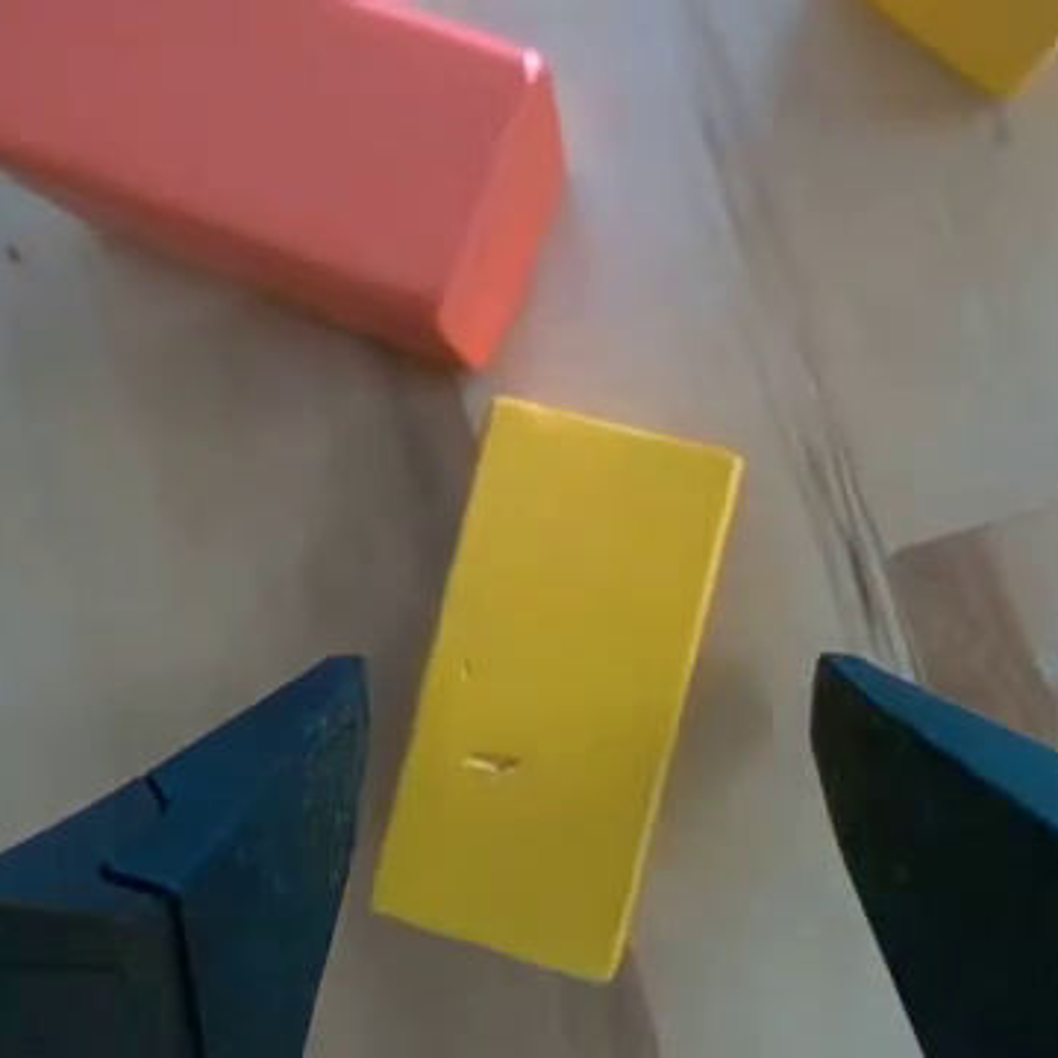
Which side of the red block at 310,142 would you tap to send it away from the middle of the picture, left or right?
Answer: Right
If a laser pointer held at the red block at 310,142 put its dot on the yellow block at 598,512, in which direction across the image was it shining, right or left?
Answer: Right
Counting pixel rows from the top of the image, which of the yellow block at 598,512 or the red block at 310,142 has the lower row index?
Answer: The red block
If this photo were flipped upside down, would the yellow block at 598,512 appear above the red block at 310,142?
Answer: Yes
